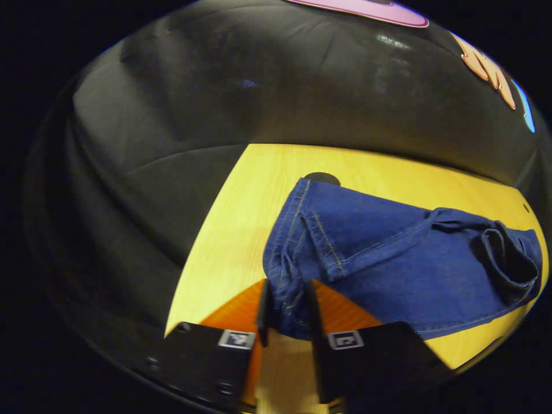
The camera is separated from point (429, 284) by 111 millimetres.
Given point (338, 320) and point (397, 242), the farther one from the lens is point (397, 242).
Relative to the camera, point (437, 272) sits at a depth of 116 millimetres.
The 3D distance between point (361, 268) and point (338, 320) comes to 78 millimetres.
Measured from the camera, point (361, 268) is 134 millimetres away.
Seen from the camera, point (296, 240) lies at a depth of 160 millimetres.
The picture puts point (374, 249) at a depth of 141 millimetres.
